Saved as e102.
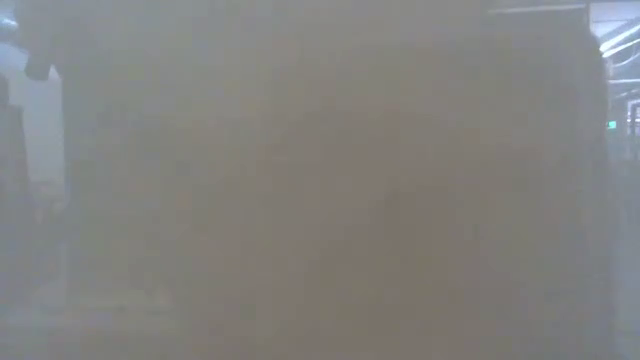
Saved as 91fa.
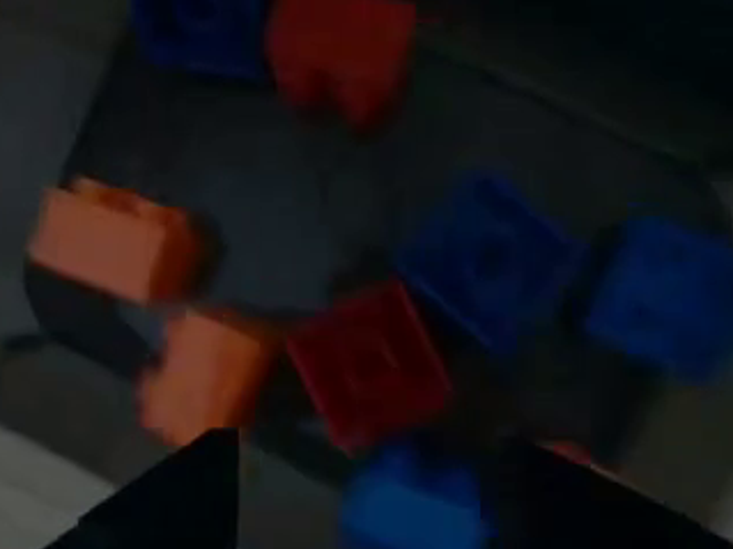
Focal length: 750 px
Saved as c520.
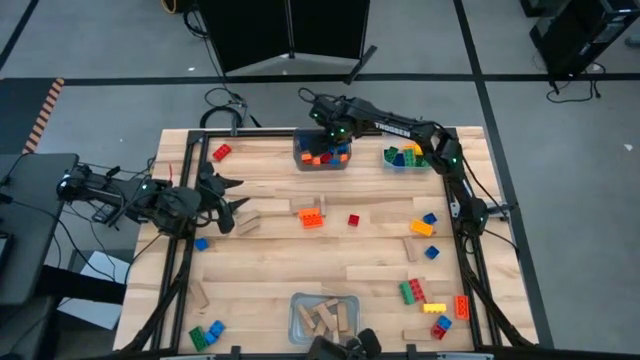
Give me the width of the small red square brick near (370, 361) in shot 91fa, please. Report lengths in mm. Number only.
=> 32
